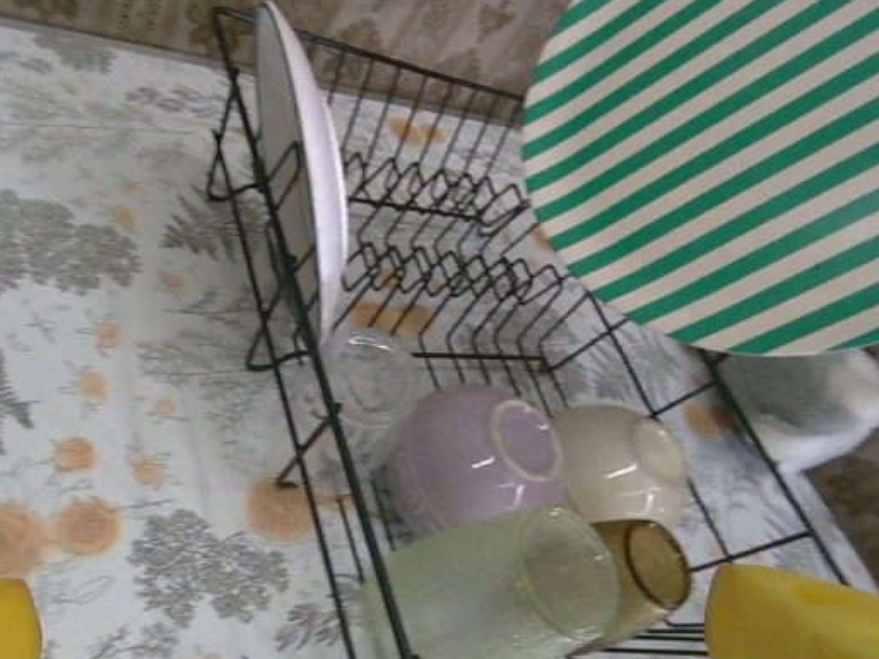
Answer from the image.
Prompt: Suppose the arm on whichever side of the frame is closer handles the small amber cup located at x=643, y=565. Is that the right-side arm?
Response: Yes.

Prompt: If a scanner read the photo column by column starting from the right, which would it reach first: the bumpy pale green tumbler located at x=503, y=599 or the small amber cup located at x=643, y=565?
Response: The small amber cup.

